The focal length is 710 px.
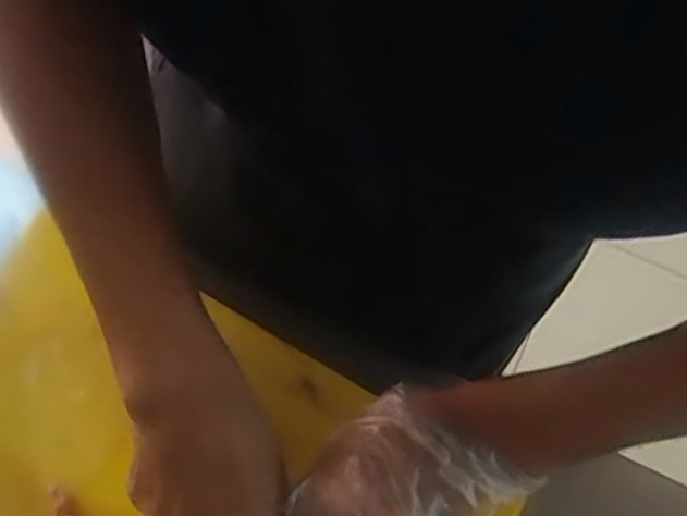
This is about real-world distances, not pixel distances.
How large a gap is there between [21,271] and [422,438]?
258 mm

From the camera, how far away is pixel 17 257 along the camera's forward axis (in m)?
0.42

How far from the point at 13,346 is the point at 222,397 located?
0.16m

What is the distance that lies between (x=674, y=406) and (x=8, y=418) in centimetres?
33.2

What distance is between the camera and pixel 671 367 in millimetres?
355

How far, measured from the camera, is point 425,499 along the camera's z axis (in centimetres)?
33.6

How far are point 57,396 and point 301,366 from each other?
149 millimetres

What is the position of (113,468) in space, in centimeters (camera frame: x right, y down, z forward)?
(-13.3, 12.1, 38.3)

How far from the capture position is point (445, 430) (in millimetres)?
353

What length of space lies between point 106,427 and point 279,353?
11.4cm

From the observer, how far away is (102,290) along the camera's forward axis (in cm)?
30.5

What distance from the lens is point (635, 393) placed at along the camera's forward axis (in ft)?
1.17

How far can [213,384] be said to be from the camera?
1.002 ft

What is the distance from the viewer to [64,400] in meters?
0.39

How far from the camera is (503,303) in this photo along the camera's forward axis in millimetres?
438

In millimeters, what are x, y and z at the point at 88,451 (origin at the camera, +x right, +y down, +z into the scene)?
(-147, 110, 381)

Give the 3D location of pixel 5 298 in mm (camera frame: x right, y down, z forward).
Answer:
(-204, 22, 402)
